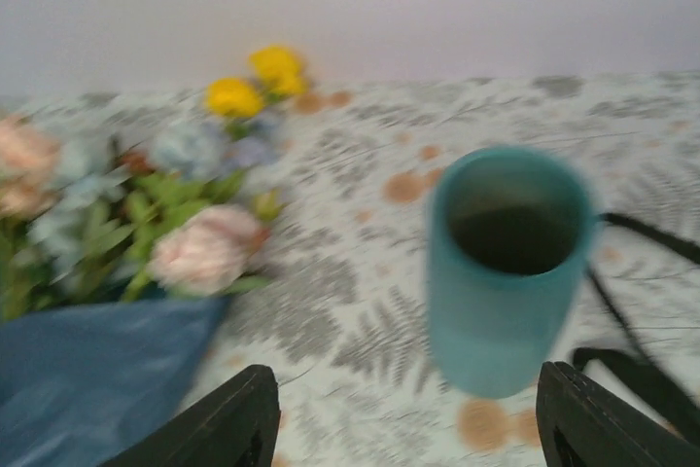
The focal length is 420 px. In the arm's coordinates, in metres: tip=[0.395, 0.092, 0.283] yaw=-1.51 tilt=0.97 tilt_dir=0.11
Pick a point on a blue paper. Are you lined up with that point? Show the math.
Blue paper: pixel (94, 364)
Where the gripper would land if lowered straight down: (446, 450)
Gap right in the picture: about -0.267 m
Gap up in the picture: about 0.055 m
Picture right, in the arm's axes = (cos(yaw), sin(yaw)) = (cos(-1.51), sin(-1.51)) = (0.061, -0.998)
Picture up, in the arm's axes = (-sin(yaw), cos(yaw)) = (0.998, 0.061)
Move = gap right * picture right + gap up * picture up = -0.267 * (0.061, -0.998) + 0.055 * (0.998, 0.061) = (0.039, 0.270) m
Goal = tip + move = (0.395, 0.092) + (0.039, 0.270) = (0.434, 0.362) m
Length of the move = sqrt(0.039^2 + 0.270^2) = 0.273 m
Lined up (within 0.02 m)? 0.273 >= 0.02, so no
